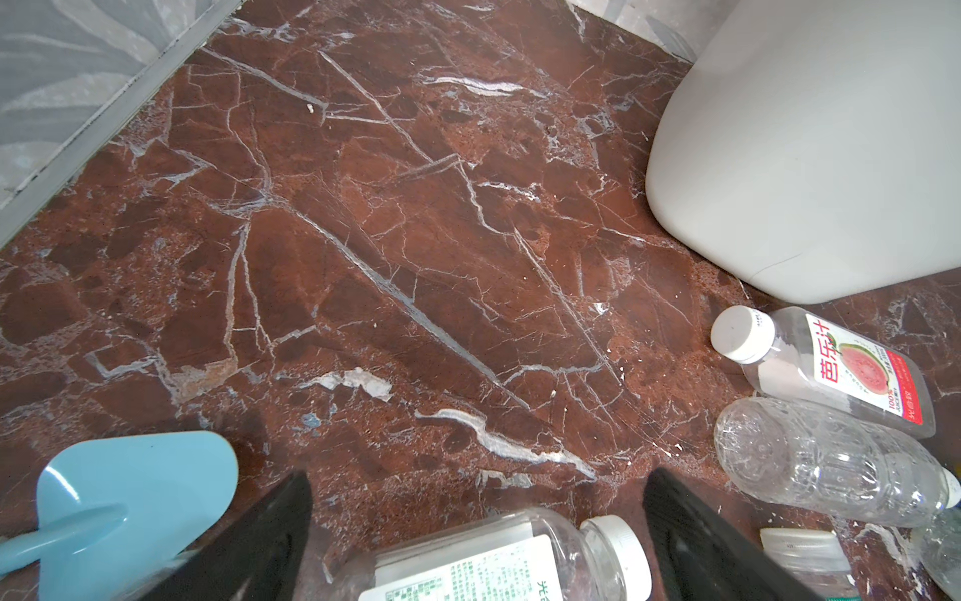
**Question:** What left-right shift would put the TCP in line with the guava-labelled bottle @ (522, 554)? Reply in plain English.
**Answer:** Something like 0.023 m right.

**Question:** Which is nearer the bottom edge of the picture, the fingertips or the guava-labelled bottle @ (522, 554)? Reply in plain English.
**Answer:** The guava-labelled bottle @ (522, 554) is closer to the bottom edge than the fingertips.

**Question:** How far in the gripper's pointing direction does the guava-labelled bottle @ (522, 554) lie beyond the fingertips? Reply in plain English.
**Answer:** 0.034 m along the approach axis.

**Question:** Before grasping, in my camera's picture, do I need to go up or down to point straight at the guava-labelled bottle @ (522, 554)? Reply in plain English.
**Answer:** Needs to go down.

